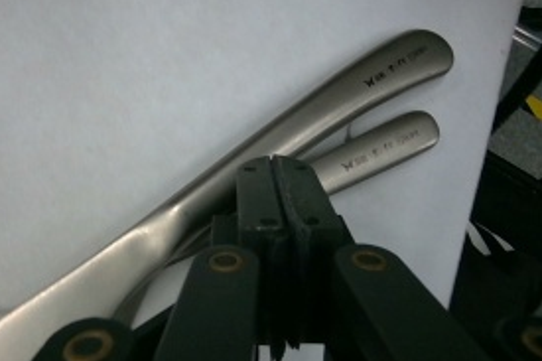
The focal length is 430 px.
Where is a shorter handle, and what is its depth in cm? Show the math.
Position in the image: (381, 148)
Endpoints: (367, 132), (385, 169)
Apparent span = sqrt((385 - 367)^2 + (169 - 132)^2) = 41 px
Physical span ≈ 1.2 cm
Depth = focal length * physical span / apparent span = 430 * 1.2 / 41 = 12.6 cm
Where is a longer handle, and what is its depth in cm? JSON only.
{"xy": [371, 83], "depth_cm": 13.1}
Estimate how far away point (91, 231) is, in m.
0.107
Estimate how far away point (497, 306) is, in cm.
19.8
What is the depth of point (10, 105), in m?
0.110
